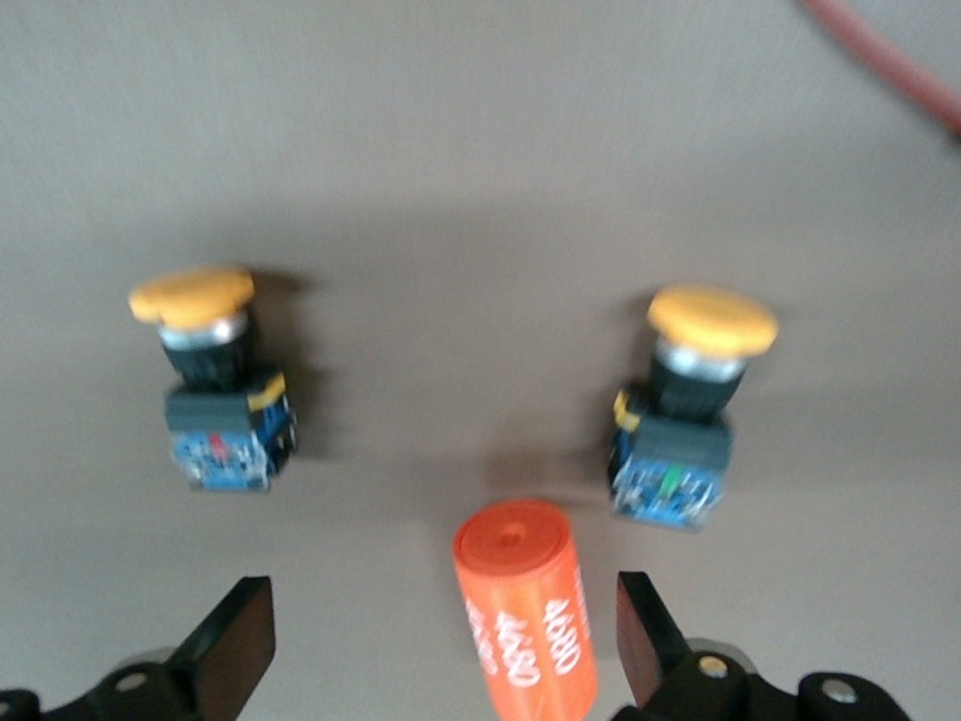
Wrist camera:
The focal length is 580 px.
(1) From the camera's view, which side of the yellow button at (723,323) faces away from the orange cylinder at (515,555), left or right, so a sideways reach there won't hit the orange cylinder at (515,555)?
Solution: Right.
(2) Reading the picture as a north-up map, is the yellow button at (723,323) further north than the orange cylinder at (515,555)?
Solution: Yes.
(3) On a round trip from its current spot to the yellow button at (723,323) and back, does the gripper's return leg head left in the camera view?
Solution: Yes.
